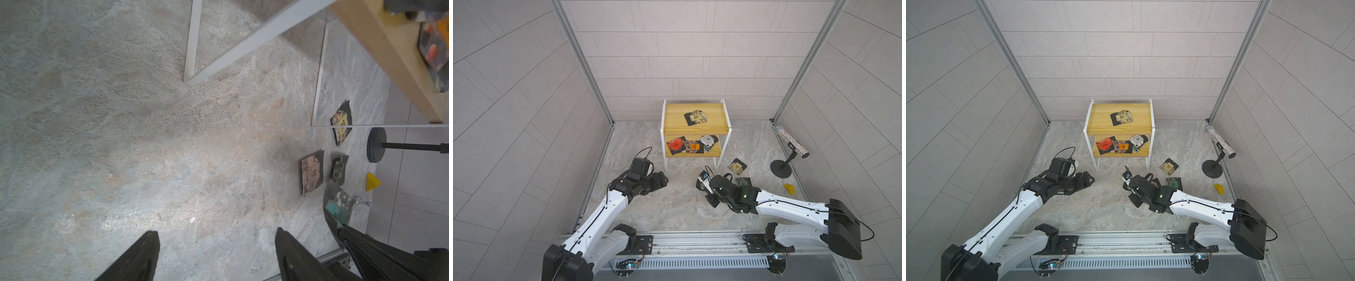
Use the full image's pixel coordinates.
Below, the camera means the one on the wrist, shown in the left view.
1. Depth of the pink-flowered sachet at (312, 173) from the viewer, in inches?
Around 13.4 inches
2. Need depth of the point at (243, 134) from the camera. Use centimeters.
Around 24.2 centimeters
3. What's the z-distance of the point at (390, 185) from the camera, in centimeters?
Around 55.8 centimeters
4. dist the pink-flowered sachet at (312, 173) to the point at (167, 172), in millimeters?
Around 306 millimeters
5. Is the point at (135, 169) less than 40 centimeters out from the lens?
Yes
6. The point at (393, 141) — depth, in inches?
Around 22.0 inches
